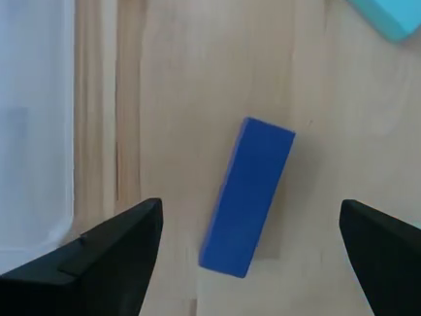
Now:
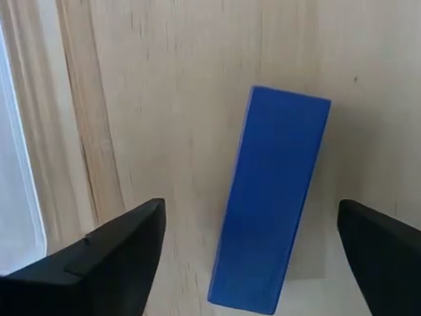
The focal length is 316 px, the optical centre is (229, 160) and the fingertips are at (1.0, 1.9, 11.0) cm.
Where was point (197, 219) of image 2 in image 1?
[193, 210]
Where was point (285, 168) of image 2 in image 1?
[263, 173]
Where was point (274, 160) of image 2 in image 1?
[256, 167]
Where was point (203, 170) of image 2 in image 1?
[203, 173]
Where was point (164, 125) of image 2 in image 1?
[180, 138]
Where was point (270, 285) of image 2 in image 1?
[243, 257]
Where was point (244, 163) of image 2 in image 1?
[237, 168]
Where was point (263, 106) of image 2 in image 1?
[252, 131]
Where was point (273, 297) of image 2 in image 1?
[244, 265]
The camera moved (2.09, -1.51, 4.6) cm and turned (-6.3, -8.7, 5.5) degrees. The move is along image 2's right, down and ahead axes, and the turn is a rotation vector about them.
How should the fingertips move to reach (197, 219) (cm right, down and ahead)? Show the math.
Match in image 1: (193, 210)
Lens distortion: small
Without the rotation = (193, 210) rotated by (6.3, 8.7, -5.5) degrees = (244, 176)
Shift in x = 244 - 197 = 47 px
Pixels from centre = 244 - 229 = 15 px
Depth = (focal length * move right - pixels from centre * move ahead) / shift = (316 * 2.09 - 15 * 4.6) / 47 = (660.44 - 69) / 47 = 591.44 / 47 = 12.6 cm
Right of the camera = (x - centre x) * depth / focal length = (197 - 229) * 12.6 / 316 = -1.3 cm
Down from the camera = (y - centre y) * depth / focal length = (219 - 160) * 12.6 / 316 = 2.4 cm
From the fingertips = (right, down, depth) - fingertips = (-1.3, 2.4, 12.6) - (1.0, 1.9, 11.0) = (-2.3, 0.5, 1.6) cm
Would the fingertips close on that exact spot? maybe
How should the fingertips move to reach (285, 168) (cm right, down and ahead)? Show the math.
Match in image 1: (263, 173)
Lens distortion: small
Without the rotation = (263, 173) rotated by (6.3, 8.7, -5.5) degrees = (312, 132)
Shift in y = 132 - 168 = -36 px
Pixels from centre = 132 - 160 = -28 px
Depth = (focal length * move down - pixels from centre * move ahead) / shift = (316 * (-1.51) - (-28) * 4.6) / (-36) = (-477.16 - (-128.8)) / (-36) = -348.36 / (-36) = 9.7 cm
Right of the camera = (x - centre x) * depth / focal length = (285 - 229) * 9.7 / 316 = 1.7 cm
Down from the camera = (y - centre y) * depth / focal length = (168 - 160) * 9.7 / 316 = 0.2 cm
From the fingertips = (right, down, depth) - fingertips = (1.7, 0.2, 9.7) - (1.0, 1.9, 11.0) = (0.7, -1.7, -1.3) cm
Would the fingertips close on that exact spot? no
